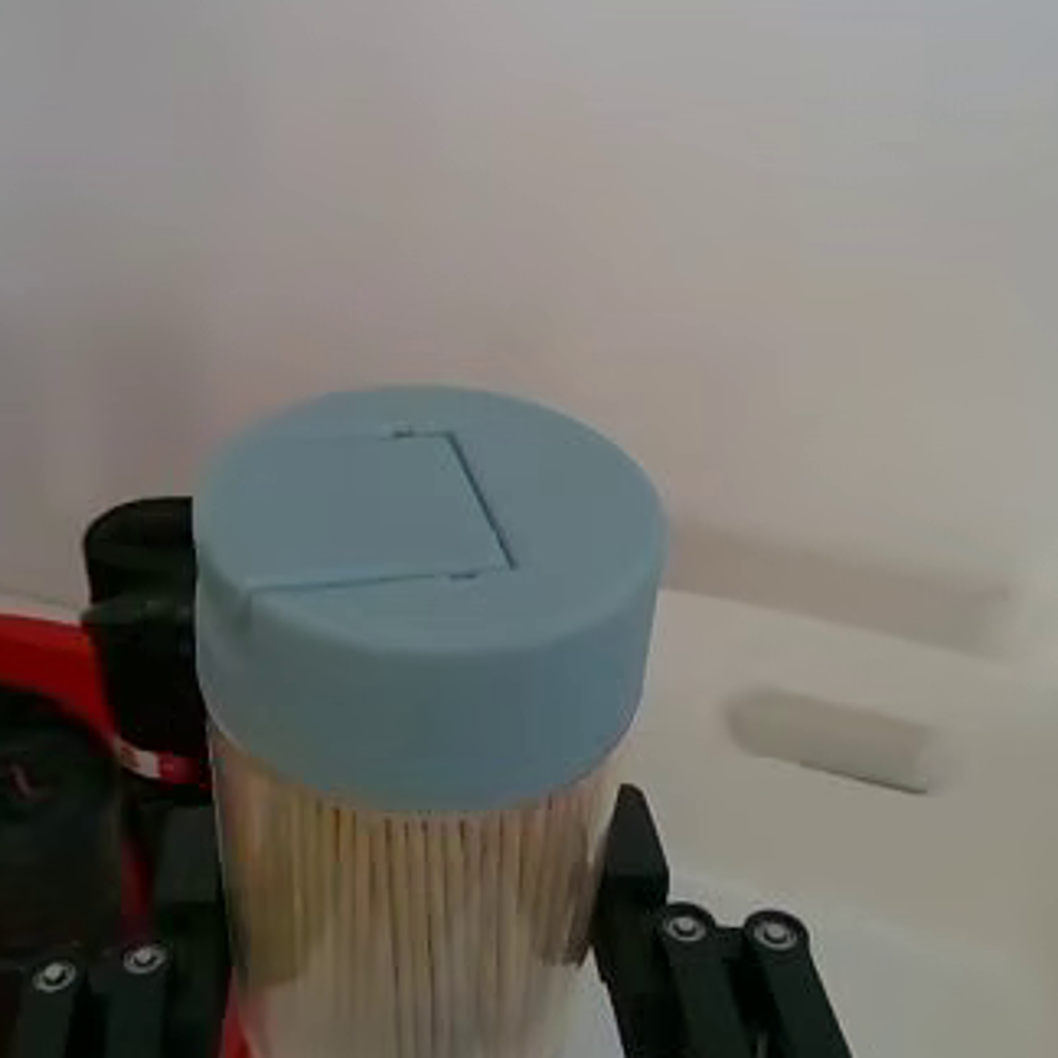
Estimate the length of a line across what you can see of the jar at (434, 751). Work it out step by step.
True size: about 3.9 cm
Opposite edges: (213, 751), (612, 751)
Size in pixels = 612 - 213 = 399 px
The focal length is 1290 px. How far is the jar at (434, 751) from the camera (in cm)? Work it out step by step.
Depth = focal length * true size / size in pixels = 1290 * 3.9 / 399 = 12.6 cm
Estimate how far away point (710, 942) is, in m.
0.139
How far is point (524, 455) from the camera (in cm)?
13.4
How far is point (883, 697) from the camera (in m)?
0.426
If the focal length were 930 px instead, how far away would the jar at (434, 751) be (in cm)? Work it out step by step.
Depth = focal length * true size / size in pixels = 930 * 3.9 / 399 = 9.1 cm
